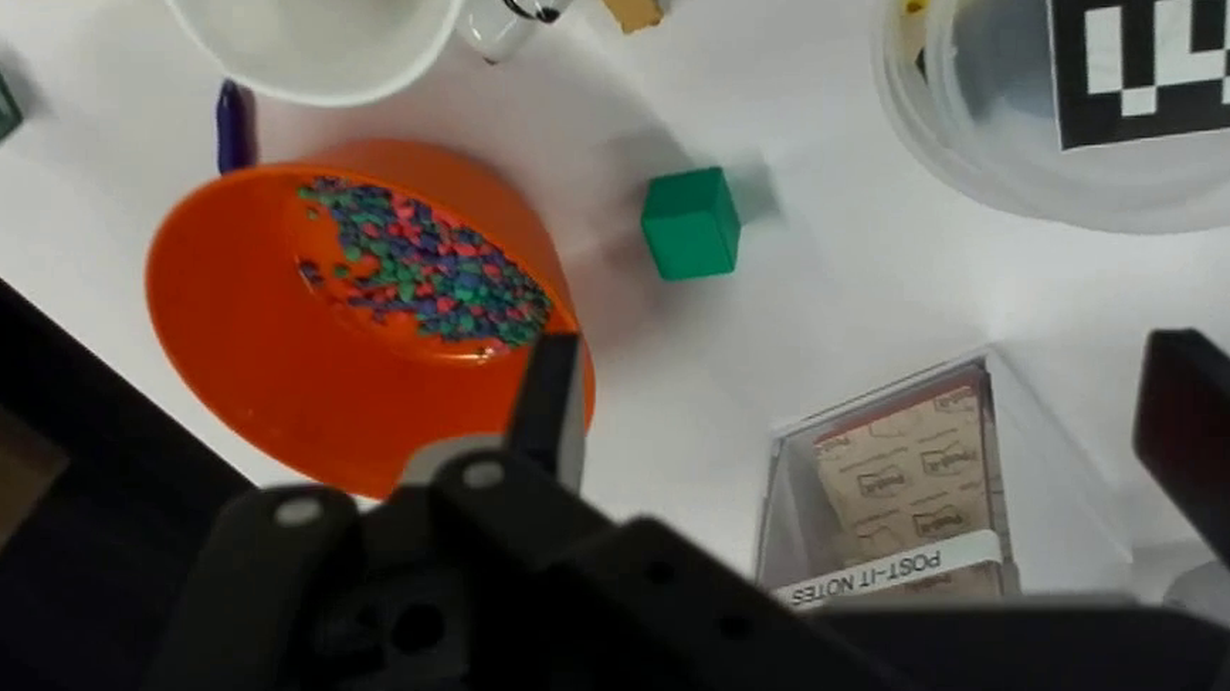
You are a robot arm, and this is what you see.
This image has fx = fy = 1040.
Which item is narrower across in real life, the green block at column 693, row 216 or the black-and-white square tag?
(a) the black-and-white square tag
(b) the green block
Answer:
(b) the green block
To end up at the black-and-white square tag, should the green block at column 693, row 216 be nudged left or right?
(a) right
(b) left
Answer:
(a) right
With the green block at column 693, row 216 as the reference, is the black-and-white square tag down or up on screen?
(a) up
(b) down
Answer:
(a) up
